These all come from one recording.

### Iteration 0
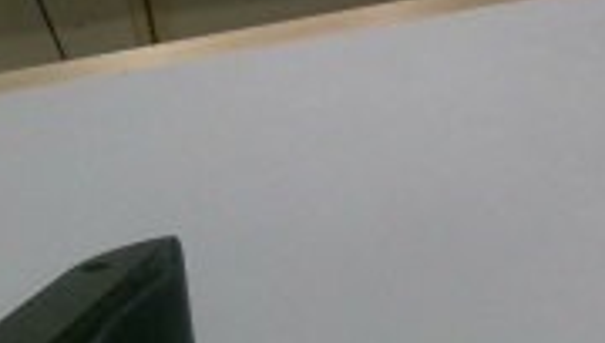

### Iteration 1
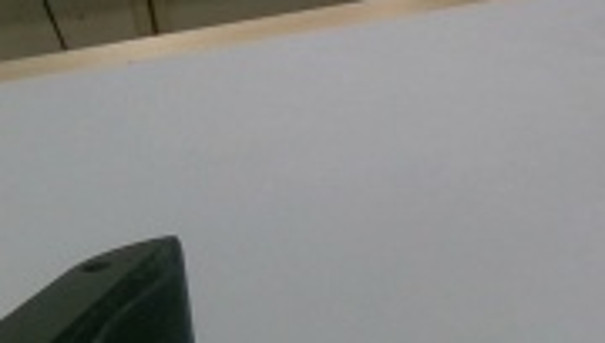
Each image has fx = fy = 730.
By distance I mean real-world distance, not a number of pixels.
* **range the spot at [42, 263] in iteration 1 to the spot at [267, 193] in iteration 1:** 8.8 centimetres
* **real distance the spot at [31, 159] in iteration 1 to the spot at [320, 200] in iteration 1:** 13.5 centimetres

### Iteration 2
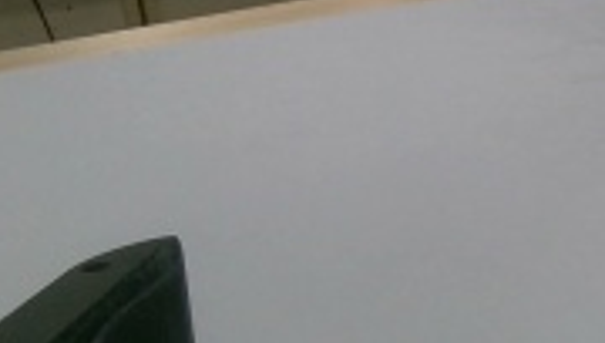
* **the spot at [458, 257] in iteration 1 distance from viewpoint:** 27.1 centimetres
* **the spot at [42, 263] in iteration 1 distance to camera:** 29.0 centimetres
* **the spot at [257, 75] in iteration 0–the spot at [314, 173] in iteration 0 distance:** 11.9 centimetres
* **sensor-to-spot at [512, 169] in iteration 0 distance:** 32.9 centimetres
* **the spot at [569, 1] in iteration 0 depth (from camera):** 53.9 centimetres
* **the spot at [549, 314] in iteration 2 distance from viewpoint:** 23.3 centimetres
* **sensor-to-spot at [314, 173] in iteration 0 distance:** 34.1 centimetres
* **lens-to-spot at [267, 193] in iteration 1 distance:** 32.2 centimetres
